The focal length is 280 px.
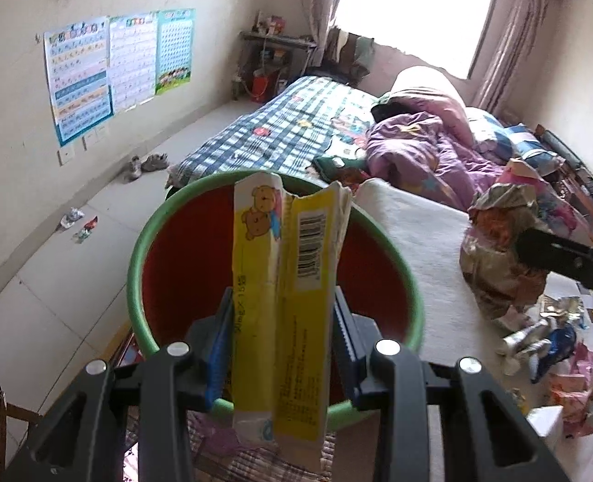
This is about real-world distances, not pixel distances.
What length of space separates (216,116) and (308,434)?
2525 mm

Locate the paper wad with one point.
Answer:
(497, 252)

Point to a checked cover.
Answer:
(282, 128)

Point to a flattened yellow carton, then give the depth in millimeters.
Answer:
(291, 303), 103 millimeters

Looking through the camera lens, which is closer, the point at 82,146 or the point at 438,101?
the point at 82,146

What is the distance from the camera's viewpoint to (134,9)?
36.26 inches

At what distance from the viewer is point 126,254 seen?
113.4 centimetres

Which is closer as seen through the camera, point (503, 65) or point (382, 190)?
point (382, 190)

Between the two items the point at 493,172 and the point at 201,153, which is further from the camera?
the point at 493,172

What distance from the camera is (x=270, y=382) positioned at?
0.096m

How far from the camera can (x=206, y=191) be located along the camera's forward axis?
0.255 meters

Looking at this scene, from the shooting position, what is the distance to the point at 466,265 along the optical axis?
326 millimetres

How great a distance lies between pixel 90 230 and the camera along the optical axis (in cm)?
115.6

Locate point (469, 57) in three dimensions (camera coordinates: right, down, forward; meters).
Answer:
(1.748, -1.762, 1.973)

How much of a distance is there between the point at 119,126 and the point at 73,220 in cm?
60.4

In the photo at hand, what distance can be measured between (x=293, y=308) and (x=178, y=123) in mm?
2192

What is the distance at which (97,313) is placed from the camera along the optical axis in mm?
918

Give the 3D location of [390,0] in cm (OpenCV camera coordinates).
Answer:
(93.5, -224.2, 184.7)

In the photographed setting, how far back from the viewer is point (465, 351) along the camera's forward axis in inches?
9.73

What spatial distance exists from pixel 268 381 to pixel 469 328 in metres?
0.275
